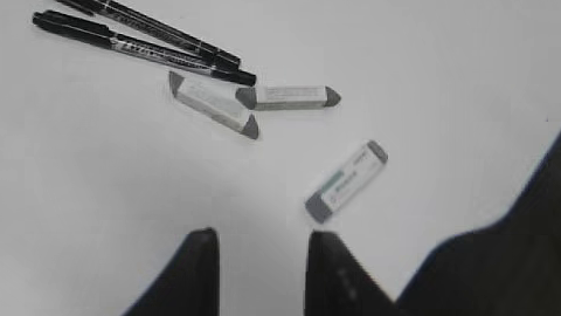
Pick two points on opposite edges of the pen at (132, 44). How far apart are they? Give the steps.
Physical span ≈ 13.4 cm
Edge pixels: (33, 15), (255, 80)
Span in the image = sqrt((255 - 33)^2 + (80 - 15)^2) = 231 px
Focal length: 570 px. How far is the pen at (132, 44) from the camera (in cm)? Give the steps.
Depth = focal length * physical span / span in the image = 570 * 13.4 / 231 = 33.1 cm
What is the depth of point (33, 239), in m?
0.297
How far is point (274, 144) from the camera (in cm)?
33.8
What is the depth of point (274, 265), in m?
0.313
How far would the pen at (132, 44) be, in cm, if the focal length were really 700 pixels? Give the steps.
Depth = focal length * physical span / span in the image = 700 * 13.4 / 231 = 40.6 cm
